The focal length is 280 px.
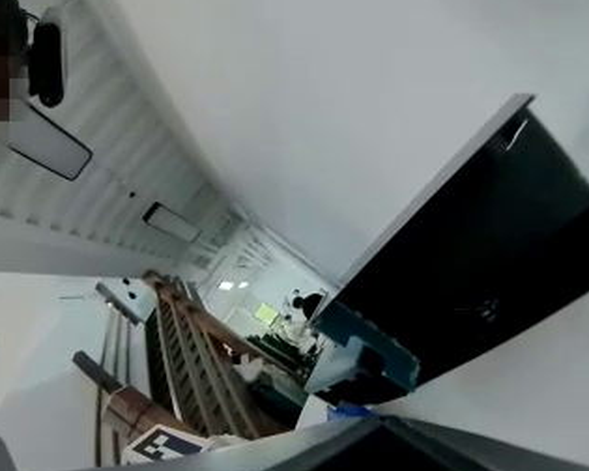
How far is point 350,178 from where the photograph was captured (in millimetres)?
850

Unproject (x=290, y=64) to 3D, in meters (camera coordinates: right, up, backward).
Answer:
(-0.023, 0.366, -0.591)

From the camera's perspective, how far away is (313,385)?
0.343 meters

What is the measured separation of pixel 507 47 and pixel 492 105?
0.295 feet

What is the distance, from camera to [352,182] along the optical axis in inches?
33.75

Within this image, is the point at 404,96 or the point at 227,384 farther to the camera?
the point at 227,384

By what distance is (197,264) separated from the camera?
4.659 metres

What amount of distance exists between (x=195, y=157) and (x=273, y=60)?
219.0 centimetres

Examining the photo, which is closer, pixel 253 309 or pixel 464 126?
pixel 464 126

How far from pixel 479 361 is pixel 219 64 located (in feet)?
3.133

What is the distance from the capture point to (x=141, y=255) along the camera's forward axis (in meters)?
3.209

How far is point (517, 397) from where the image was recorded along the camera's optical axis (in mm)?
132

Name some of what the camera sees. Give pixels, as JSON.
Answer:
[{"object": "black lid", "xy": [485, 258]}]

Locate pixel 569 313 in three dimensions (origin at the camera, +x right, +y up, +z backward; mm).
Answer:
(188, -49, -131)

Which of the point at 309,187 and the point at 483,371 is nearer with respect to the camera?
the point at 483,371

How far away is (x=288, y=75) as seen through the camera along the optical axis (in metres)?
0.633

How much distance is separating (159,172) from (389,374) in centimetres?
289.3

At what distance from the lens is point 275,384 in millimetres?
2352
